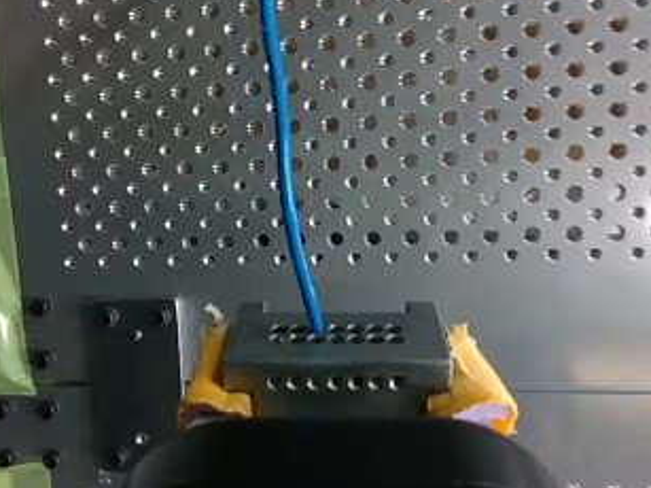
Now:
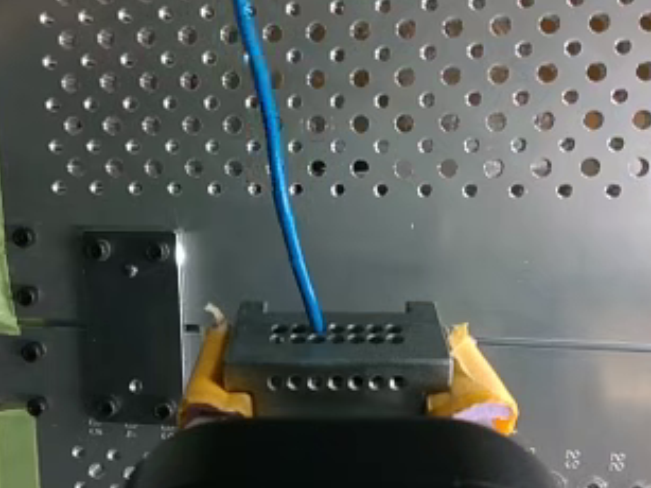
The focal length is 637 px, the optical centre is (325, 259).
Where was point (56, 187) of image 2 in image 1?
[68, 262]
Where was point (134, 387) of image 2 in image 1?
[141, 440]
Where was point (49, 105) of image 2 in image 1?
[61, 190]
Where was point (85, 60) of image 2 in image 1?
[93, 152]
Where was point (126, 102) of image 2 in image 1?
[130, 188]
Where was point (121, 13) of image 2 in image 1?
[124, 112]
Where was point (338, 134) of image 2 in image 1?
[315, 211]
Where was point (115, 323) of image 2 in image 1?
[122, 382]
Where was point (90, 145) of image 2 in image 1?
[98, 225]
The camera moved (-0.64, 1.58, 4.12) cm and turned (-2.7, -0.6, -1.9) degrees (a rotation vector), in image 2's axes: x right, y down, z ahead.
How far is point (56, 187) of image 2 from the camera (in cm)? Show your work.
In image 1: (68, 262)
Lens distortion: small
With the camera's turn undone = (68, 262) rotated by (2.7, 0.6, 1.9) degrees = (76, 224)
Disparity in y = 224 - 187 = 37 px
Pixels from centre = 224 - 259 = -35 px
Depth = (focal length * move down - pixels from centre * move ahead) / disparity = (637 * 1.58 - (-35) * 4.12) / 37 = (1006.46 - (-144.2)) / 37 = 1150.66 / 37 = 31.1 cm
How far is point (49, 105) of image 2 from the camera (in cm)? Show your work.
In image 1: (61, 190)
Lens distortion: small
With the camera's turn undone = (61, 190) rotated by (2.7, 0.6, 1.9) degrees = (70, 151)
Disparity in y = 151 - 105 = 46 px
Pixels from centre = 151 - 259 = -108 px
Depth = (focal length * move down - pixels from centre * move ahead) / disparity = (637 * 1.58 - (-108) * 4.12) / 46 = (1006.46 - (-444.96)) / 46 = 1451.42 / 46 = 31.6 cm
